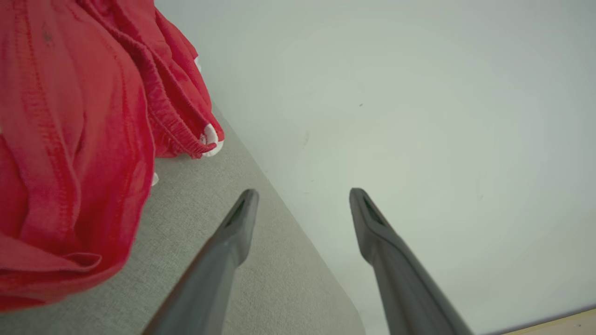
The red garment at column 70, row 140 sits 9.8 centimeters from the camera.
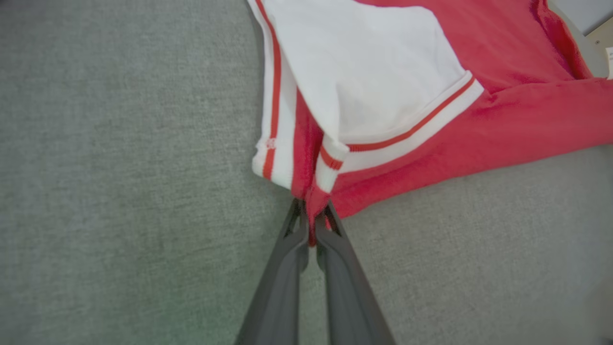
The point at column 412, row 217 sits 12.6 centimeters from the camera.
